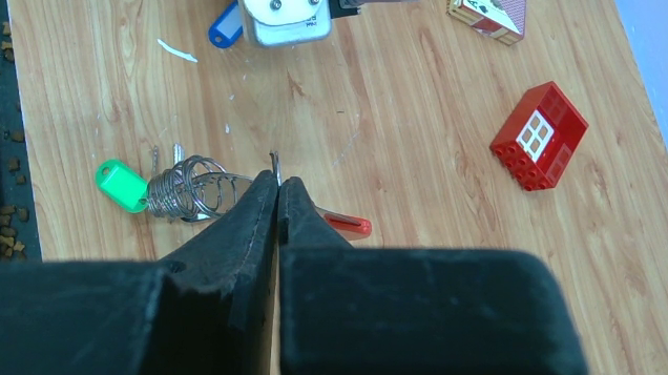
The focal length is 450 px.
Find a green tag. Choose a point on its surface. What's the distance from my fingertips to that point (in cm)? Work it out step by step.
Where the fingertips would meet: at (279, 184), depth ≈ 14.9 cm
Green tag: at (121, 184), depth ≈ 29.4 cm
Ahead = object depth - fingertip depth = 29.4 - 14.9 = 14.5 cm
Right of the fingertips ≈ -10.9 cm
Down from the fingertips ≈ 1.8 cm
Straight-line distance = √(ahead² + right² + down²) = √(14.5² + (-10.9)² + 1.8²) = 18.2 cm
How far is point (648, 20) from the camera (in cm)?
58.2
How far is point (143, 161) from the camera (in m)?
0.323
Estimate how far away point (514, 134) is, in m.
0.435
